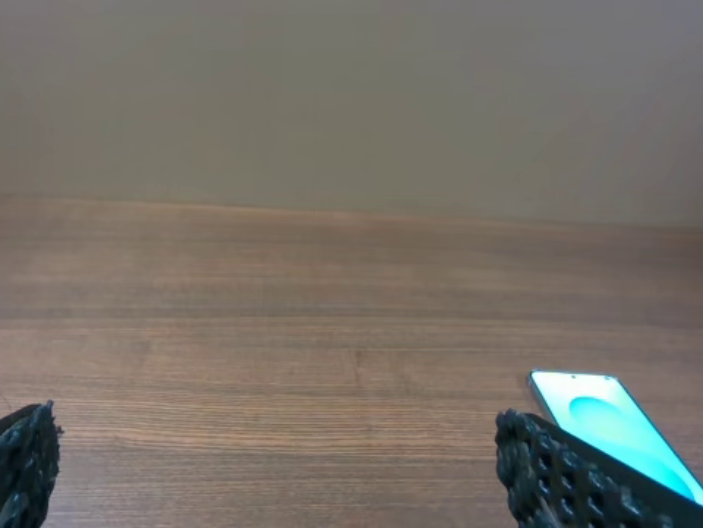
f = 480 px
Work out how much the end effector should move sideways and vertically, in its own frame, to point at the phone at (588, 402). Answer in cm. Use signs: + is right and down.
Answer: 21.9, 16.9
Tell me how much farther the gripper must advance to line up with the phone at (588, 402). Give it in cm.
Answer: 19.4
